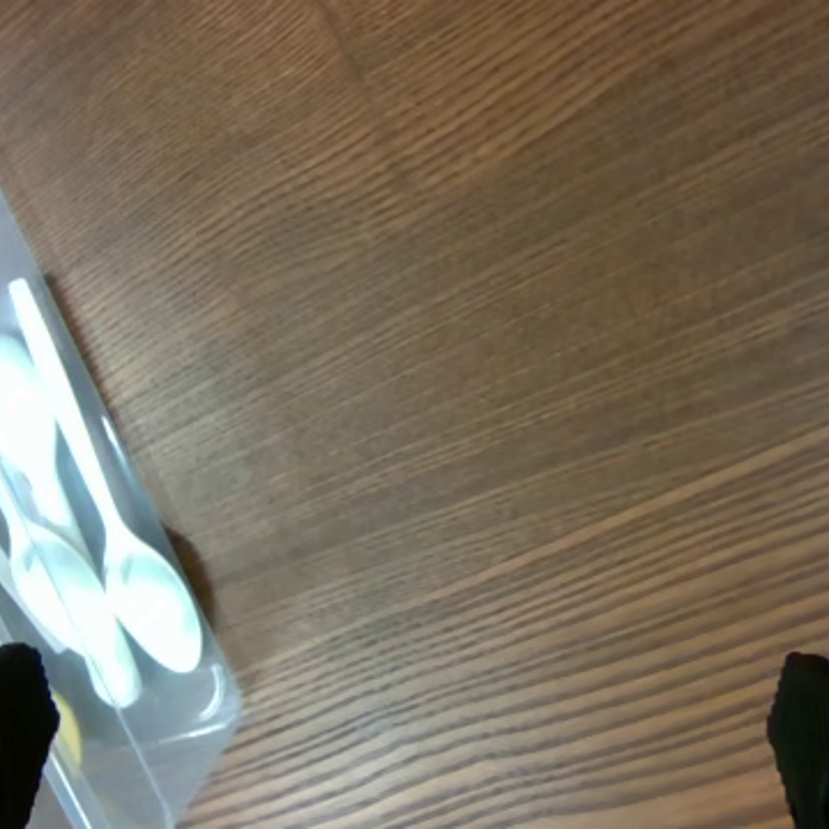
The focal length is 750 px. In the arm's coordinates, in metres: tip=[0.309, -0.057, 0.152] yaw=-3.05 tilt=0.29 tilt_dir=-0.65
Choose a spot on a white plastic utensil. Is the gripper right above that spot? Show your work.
White plastic utensil: pixel (148, 590)
Spot straight below the gripper: (518, 405)
Error right in the picture ≈ -0.144 m
Error up in the picture ≈ -0.084 m
Picture right, in the arm's axes = (cos(yaw), sin(yaw)) = (cos(-3.05), sin(-3.05)) = (-0.996, -0.091)
Picture up, in the arm's axes = (-sin(yaw), cos(yaw)) = (0.091, -0.996)
Move = error right · picture right + error up · picture up = -0.144 · (-0.996, -0.091) + (-0.084) · (0.091, -0.996) = (0.136, 0.097) m
Goal = tip + move = (0.309, -0.057) + (0.136, 0.097) = (0.445, 0.040) m
Length of the move = √(0.136² + 0.097²) = 0.167 m
Lined up (within 0.02 m)? 0.167 ≥ 0.02, so no
